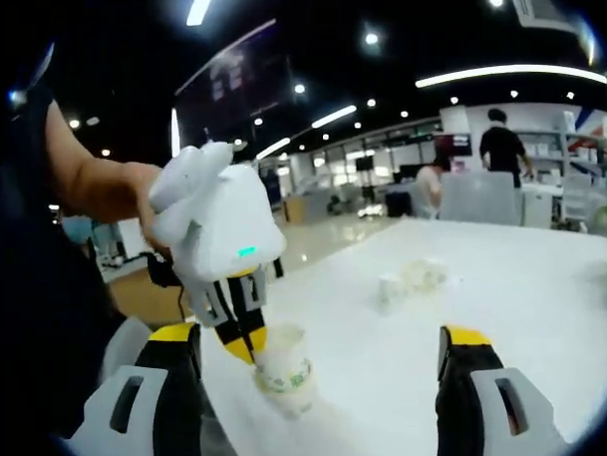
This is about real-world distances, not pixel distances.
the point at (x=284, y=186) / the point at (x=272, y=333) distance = 20 feet.
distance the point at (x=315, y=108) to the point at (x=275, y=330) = 16 feet.
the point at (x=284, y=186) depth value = 20 feet.
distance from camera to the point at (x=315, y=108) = 14 feet.
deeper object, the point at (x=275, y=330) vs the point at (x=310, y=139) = The point at (x=310, y=139).
